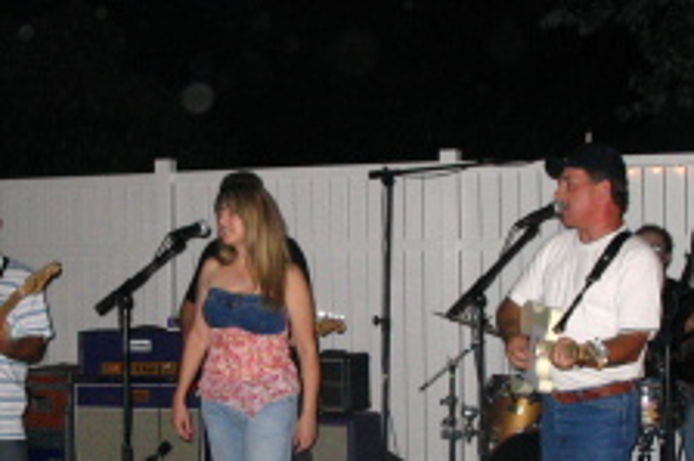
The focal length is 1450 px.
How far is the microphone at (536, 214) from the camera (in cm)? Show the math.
Opposite edges: (515, 227), (556, 206)
Physical size parallel to the image plane ≈ 15.8 cm
Size in pixels = √((556 - 515)² + (227 - 206)²) = 46 px
Distance = focal length × physical size / size in pixels = 1450 × 15.8 / 46 = 498.0 cm
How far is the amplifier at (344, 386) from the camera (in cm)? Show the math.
Opposite edges: (344, 350), (344, 414)
Physical size parallel to the image plane ≈ 34.4 cm
Size in pixels = 414 - 350 = 64 px
Distance = focal length × physical size / size in pixels = 1450 × 34.4 / 64 = 779.4 cm
